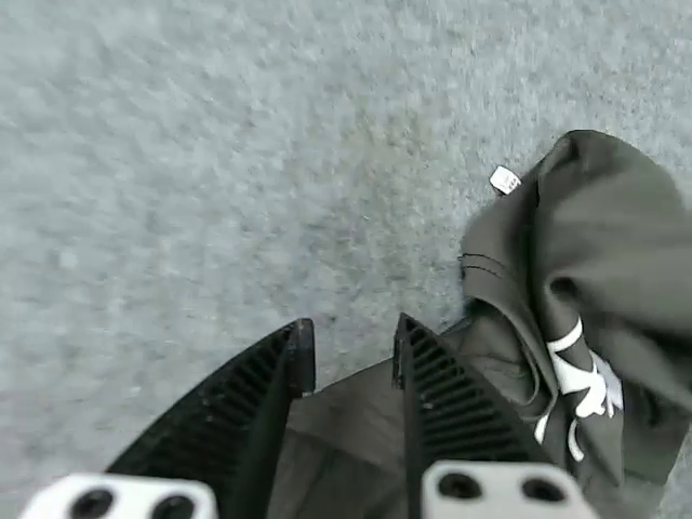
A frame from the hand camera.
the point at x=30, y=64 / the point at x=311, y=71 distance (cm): 11.1
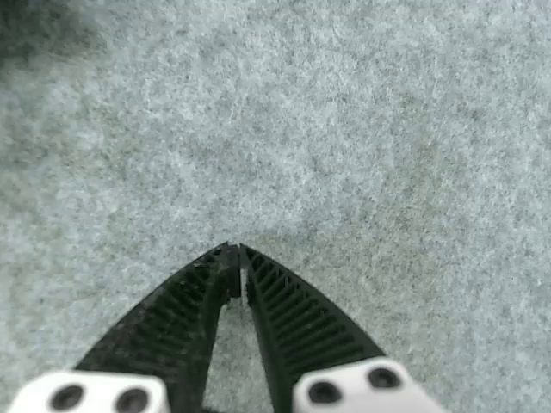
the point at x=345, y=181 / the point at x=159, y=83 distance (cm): 8.6
